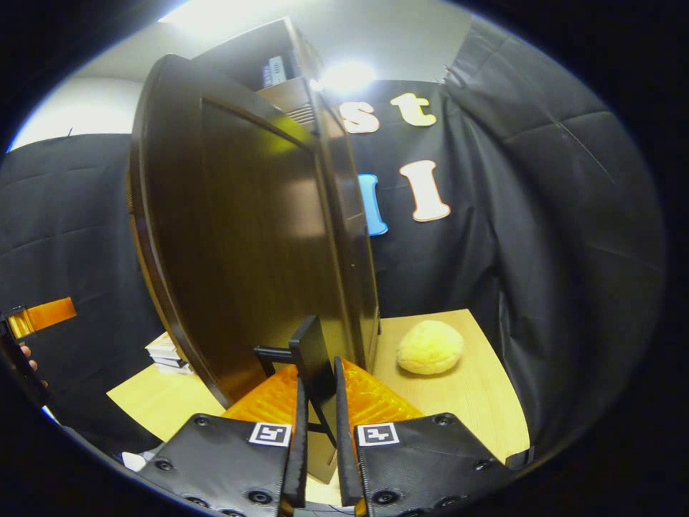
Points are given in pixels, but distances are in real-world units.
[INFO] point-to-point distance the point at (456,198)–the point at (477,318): 24.3 in
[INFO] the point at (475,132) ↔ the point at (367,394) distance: 44.7 in
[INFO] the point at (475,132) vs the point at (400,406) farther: the point at (475,132)
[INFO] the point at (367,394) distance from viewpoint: 3.8 in
